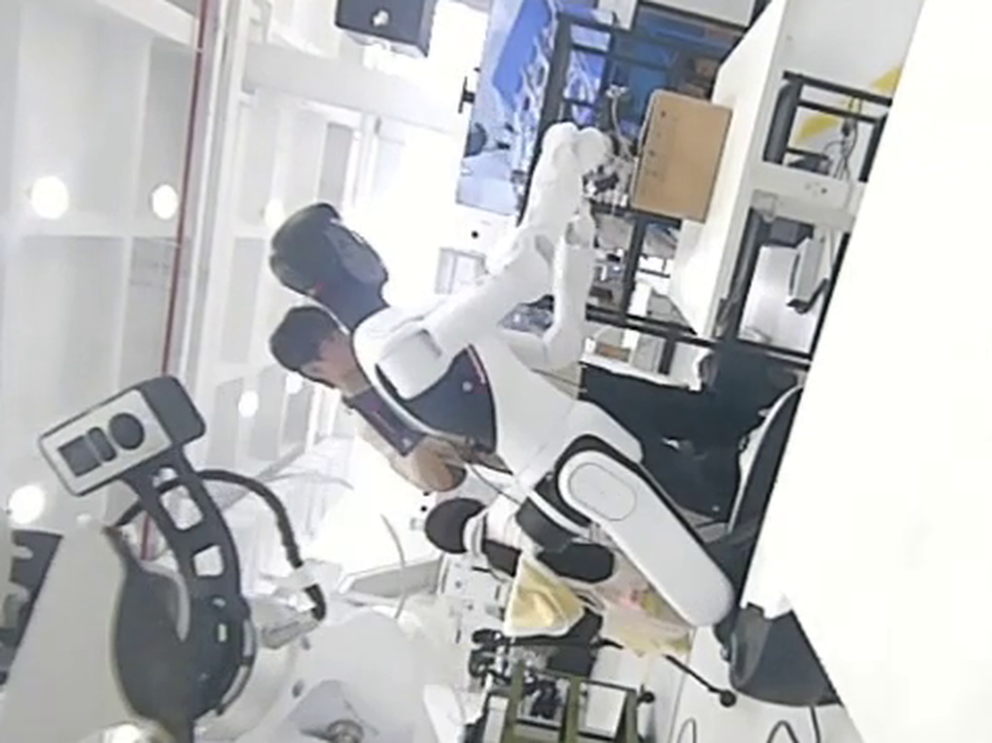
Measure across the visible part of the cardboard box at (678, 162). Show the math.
Physical size ≈ 22.5 cm
Opposite edges: (667, 215), (693, 98)
Size in the image = √((693 − 667)² + (215 − 98)²) = 120 px
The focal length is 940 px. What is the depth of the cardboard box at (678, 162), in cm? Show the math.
Depth = focal length × physical size / size in the image = 940 × 22.5 / 120 = 176.2 cm
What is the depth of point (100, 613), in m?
0.100
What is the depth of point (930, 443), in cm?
46.7
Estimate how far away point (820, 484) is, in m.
0.628
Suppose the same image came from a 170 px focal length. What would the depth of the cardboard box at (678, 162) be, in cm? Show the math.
Depth = focal length × physical size / size in the image = 170 × 22.5 / 120 = 31.9 cm
